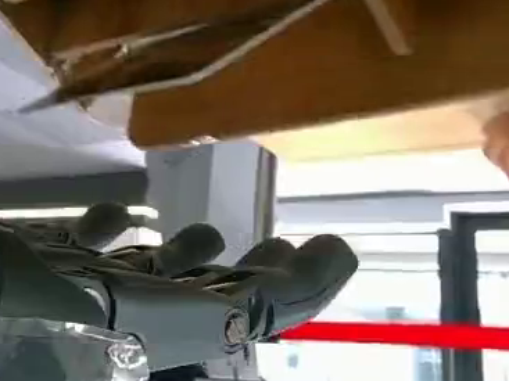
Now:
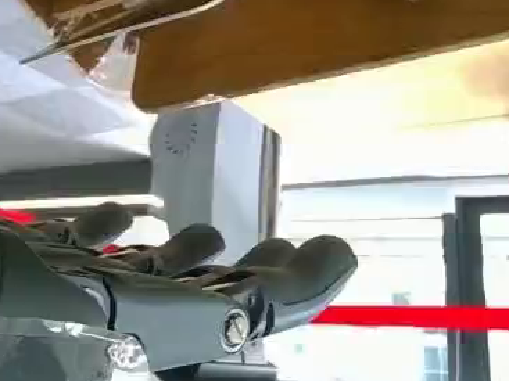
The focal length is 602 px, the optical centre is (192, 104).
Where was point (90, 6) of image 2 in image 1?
[88, 46]
